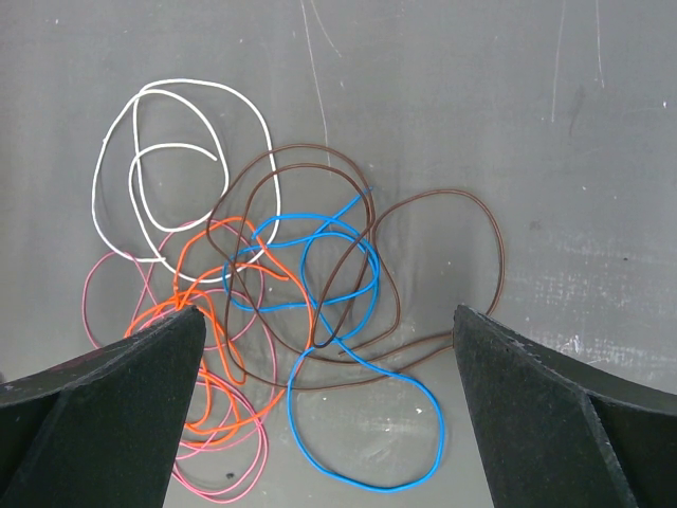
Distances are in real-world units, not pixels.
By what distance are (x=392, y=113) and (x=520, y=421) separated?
18.5cm

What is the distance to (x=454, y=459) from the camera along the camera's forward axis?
223 mm

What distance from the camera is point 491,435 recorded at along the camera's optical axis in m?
0.113

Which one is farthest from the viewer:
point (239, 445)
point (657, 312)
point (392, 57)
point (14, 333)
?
point (14, 333)

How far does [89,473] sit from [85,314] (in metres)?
0.257

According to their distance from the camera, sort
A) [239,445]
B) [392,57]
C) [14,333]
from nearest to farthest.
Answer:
[392,57], [239,445], [14,333]

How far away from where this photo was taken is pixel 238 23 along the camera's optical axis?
266 mm

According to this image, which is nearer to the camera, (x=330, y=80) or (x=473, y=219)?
(x=473, y=219)

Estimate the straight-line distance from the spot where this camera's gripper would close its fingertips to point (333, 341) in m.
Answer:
0.094

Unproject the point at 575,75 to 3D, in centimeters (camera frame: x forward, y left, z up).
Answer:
(20.9, -12.1, 9.3)

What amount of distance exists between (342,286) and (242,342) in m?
0.075

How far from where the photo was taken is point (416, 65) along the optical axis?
0.232 m

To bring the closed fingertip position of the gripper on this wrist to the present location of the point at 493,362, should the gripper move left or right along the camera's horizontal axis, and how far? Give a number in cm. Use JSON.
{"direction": "right", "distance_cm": 4.6}

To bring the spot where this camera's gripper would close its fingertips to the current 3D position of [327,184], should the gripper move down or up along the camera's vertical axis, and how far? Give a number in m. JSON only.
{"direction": "up", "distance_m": 0.063}

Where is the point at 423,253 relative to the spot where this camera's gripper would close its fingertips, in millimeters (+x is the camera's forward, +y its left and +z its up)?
(80, -51, 22)

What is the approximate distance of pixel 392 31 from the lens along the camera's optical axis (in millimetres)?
236

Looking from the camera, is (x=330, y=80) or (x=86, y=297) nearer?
(x=330, y=80)

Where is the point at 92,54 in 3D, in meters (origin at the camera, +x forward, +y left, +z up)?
(0.301, 0.180, 0.149)

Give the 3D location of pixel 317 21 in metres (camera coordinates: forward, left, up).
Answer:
(0.250, 0.012, 0.143)

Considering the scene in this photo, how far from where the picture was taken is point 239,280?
261 mm

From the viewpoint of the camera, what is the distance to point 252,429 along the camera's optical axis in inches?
10.14

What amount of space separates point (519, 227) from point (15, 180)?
0.366m

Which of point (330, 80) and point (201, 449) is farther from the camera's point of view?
point (201, 449)

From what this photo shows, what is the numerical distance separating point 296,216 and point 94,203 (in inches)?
6.27

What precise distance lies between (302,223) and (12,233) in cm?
24.5

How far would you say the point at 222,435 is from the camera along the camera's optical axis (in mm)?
263

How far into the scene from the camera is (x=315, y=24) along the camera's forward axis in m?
0.250
